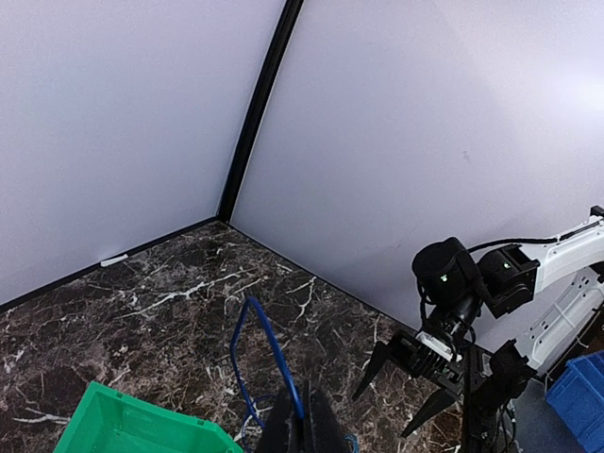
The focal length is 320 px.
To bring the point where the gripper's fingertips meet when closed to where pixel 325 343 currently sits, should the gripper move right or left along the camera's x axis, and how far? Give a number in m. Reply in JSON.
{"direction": "right", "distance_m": 0.054}

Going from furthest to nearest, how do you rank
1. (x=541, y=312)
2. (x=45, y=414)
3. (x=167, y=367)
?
(x=541, y=312) > (x=167, y=367) > (x=45, y=414)

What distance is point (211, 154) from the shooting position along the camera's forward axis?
738 mm

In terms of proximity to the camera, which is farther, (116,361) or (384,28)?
(384,28)

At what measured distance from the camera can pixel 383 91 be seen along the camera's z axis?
652 millimetres

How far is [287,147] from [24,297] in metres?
0.660

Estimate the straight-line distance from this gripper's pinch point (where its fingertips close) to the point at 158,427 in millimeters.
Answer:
288

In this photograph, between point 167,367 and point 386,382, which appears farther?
point 386,382

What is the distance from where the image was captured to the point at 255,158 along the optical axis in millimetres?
838

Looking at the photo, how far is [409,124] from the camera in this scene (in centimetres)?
64.8

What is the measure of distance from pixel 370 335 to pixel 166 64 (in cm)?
64.3

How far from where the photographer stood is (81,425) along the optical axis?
0.225 metres

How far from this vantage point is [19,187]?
0.340 m

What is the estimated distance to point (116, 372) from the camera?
1.186ft

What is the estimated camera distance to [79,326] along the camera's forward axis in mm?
395

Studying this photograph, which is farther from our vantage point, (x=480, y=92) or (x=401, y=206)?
(x=401, y=206)

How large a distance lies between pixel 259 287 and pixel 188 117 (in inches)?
14.76

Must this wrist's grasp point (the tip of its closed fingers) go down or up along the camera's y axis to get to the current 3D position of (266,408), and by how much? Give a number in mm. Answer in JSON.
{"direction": "down", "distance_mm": 197}

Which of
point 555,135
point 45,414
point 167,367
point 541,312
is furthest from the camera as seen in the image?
point 541,312

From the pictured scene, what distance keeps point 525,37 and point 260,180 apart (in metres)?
0.735

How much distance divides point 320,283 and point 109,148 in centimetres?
52.3

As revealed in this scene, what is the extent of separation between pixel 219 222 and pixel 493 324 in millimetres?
748

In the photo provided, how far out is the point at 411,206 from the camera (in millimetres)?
693

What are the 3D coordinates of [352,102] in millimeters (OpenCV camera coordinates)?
(132, -284, 689)

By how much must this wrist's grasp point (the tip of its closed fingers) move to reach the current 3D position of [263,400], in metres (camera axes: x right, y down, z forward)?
(-0.046, 0.191, 0.322)

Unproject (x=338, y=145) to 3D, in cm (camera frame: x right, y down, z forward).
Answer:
(10.3, -19.0, 73.2)

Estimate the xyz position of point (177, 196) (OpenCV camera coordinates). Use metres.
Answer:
(-0.263, -0.070, 0.700)
